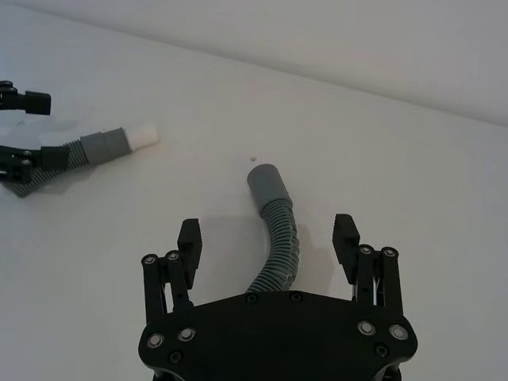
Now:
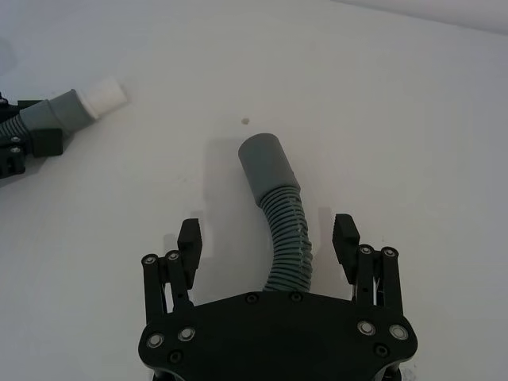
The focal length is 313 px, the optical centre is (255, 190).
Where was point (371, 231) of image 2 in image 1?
hidden
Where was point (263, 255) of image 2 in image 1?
[258, 258]
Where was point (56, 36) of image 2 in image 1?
[108, 90]
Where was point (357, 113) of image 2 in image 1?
[336, 161]
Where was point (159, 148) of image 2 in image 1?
[181, 175]
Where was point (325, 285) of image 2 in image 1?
[305, 283]
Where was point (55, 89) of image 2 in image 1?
[104, 127]
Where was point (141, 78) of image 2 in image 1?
[172, 124]
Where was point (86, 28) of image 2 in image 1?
[131, 87]
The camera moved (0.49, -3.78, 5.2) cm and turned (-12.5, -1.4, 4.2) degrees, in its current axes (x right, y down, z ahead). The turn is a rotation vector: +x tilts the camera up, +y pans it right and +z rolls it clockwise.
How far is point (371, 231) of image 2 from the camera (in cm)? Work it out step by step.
Match in image 1: hidden, so can't triangulate
Depth ~ 17.9 cm
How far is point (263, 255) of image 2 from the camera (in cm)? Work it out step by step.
Match in image 1: (258, 258)
Lens distortion: small
With the camera's turn undone = (258, 258) rotated by (12.5, 1.4, -4.2) degrees = (268, 188)
Shift in y = 188 - 255 = -67 px
Pixels from centre = 188 - 190 = -2 px
Depth = (focal length * move down - pixels from centre * move ahead) / shift = (313 * (-3.78) - (-2) * 5.2) / (-67) = (-1183.14 - (-10.4)) / (-67) = -1172.74 / (-67) = 17.5 cm
